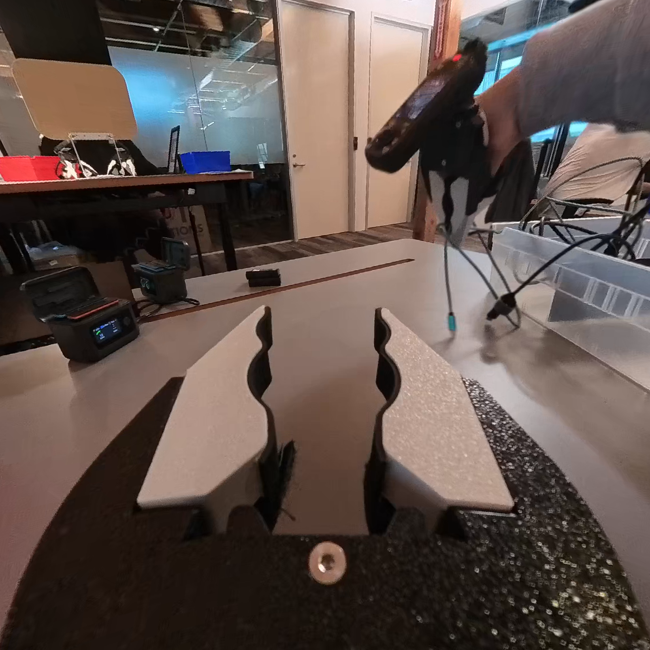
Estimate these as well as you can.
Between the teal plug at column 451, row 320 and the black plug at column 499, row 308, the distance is 57 millimeters.
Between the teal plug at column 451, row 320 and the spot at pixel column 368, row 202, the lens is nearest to the teal plug at column 451, row 320.
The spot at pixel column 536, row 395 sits 281 millimeters from the camera.
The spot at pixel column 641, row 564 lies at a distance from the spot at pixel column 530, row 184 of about 2135 millimeters.
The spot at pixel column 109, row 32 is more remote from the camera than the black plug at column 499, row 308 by 2466 millimeters.
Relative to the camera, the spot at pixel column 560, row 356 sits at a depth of 337 millimeters.
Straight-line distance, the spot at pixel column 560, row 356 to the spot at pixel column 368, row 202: 4855 millimeters.
